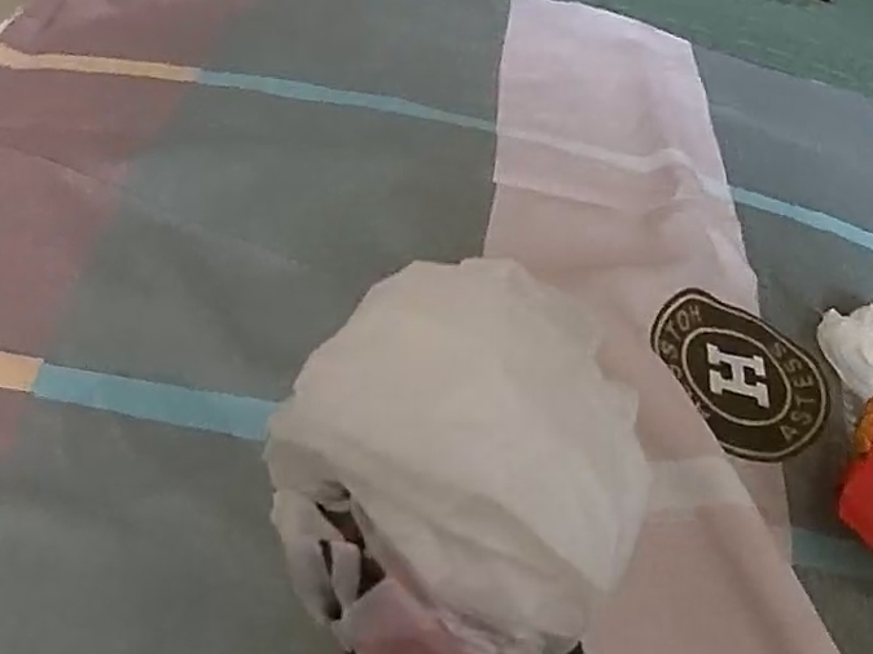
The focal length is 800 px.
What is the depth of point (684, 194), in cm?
37.2
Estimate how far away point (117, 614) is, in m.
0.203
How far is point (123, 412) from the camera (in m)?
0.241
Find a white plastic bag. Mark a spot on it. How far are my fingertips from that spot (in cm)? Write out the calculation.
Where the fingertips would meet: pixel (462, 641), depth ≈ 13.1 cm
White plastic bag: pixel (470, 459), depth ≈ 9.6 cm
Forward = object depth - fingertip depth = 9.6 - 13.1 = -3.5 cm
Right of the fingertips ≈ 0.1 cm
Down from the fingertips ≈ -3.2 cm
Distance = sqrt(forward^2 + right^2 + down^2) = sqrt((-3.5)^2 + 0.1^2 + (-3.2)^2) = 4.7 cm
